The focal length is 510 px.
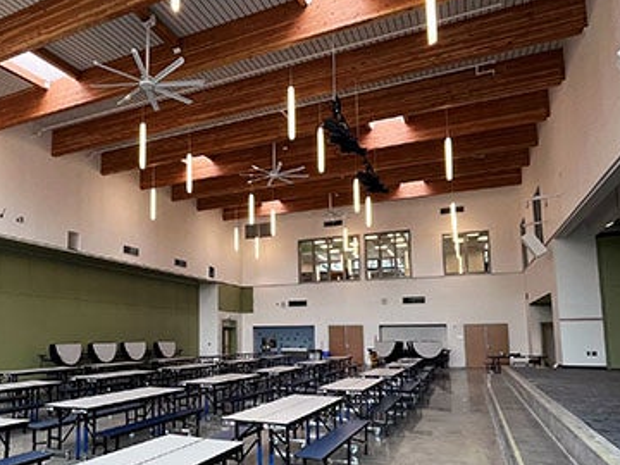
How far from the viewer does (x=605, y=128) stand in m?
7.37

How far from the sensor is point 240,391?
8939 mm

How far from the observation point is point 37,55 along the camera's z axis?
776cm

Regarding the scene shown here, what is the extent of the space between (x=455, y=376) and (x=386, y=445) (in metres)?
9.87

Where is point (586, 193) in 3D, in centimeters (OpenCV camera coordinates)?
(384, -48, 845)

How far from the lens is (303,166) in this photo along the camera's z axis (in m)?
13.7

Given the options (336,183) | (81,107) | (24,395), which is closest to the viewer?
(24,395)

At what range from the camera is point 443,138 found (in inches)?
495

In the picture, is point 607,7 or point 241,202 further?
point 241,202

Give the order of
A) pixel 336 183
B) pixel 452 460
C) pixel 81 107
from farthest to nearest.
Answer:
pixel 336 183, pixel 81 107, pixel 452 460

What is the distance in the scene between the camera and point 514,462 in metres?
4.61

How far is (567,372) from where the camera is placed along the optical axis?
10.7m

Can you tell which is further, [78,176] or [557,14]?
[78,176]

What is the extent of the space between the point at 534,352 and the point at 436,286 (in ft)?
11.5

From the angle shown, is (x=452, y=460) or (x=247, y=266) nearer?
(x=452, y=460)

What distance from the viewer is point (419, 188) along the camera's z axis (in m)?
18.1

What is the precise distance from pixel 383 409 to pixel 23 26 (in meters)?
7.27

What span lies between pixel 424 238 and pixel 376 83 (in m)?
10.5

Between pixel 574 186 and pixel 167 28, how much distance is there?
6853 mm

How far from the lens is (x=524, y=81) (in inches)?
390

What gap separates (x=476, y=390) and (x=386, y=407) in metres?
4.72

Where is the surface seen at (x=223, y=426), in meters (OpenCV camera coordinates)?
(-1.25, 2.77, 6.94)

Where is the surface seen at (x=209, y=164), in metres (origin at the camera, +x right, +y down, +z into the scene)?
(-2.77, -1.77, 13.59)
